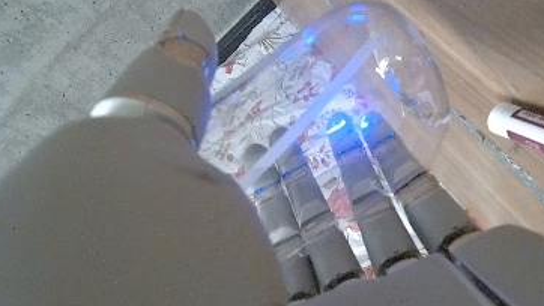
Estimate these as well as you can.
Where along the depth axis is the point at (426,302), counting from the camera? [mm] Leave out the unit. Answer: 62
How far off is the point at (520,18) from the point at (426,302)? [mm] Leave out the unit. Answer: 140
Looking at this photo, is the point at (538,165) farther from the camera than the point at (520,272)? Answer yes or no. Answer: Yes
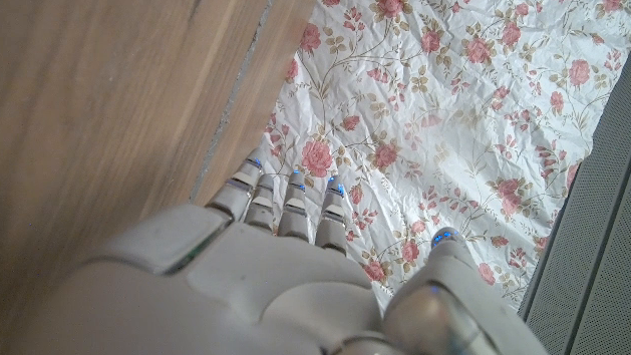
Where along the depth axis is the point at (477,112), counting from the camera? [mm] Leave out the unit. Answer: 565
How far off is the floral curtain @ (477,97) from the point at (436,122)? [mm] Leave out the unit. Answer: 112
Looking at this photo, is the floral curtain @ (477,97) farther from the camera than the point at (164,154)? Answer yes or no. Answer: Yes
